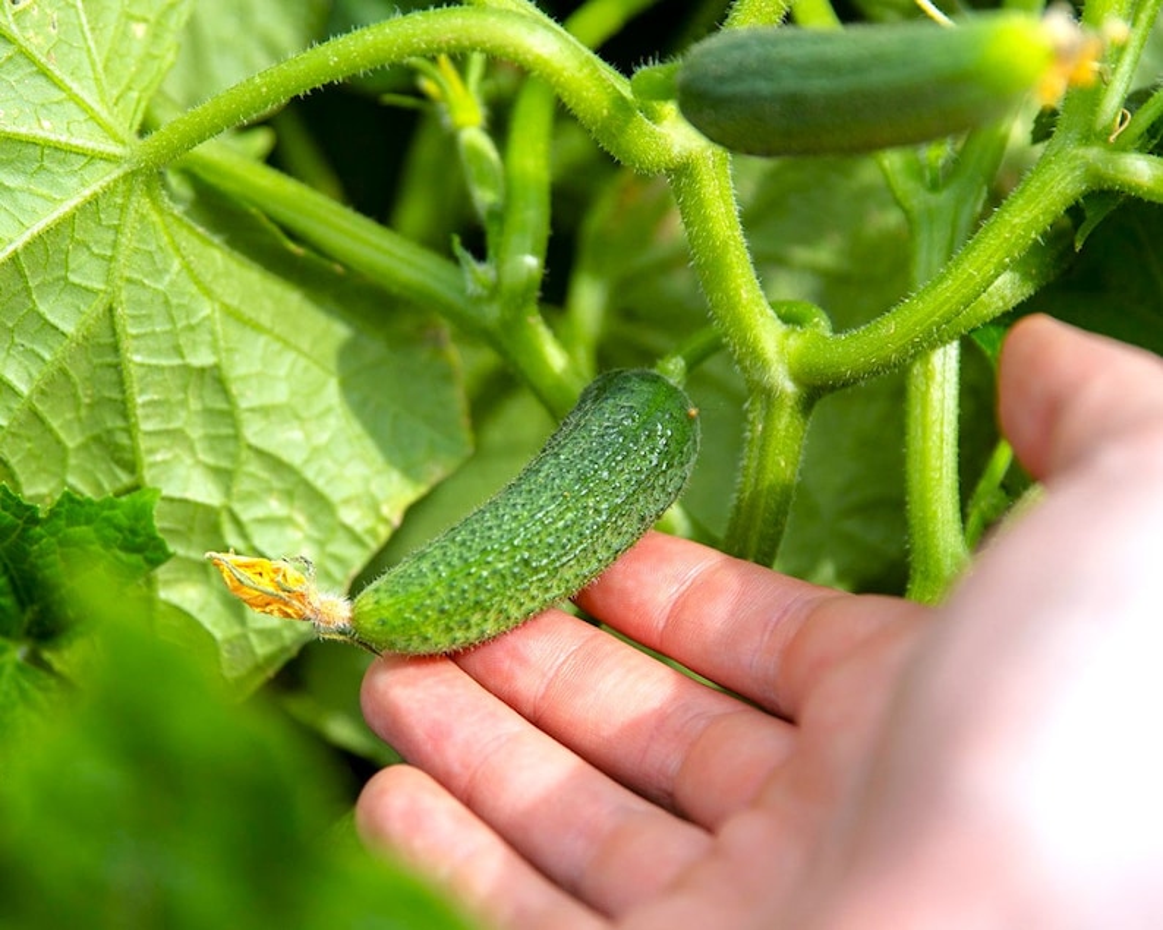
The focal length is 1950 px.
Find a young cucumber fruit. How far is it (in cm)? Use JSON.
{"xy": [876, 79], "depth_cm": 32.0}
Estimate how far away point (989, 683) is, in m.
0.30
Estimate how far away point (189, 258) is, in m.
0.45
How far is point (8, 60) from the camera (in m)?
0.42
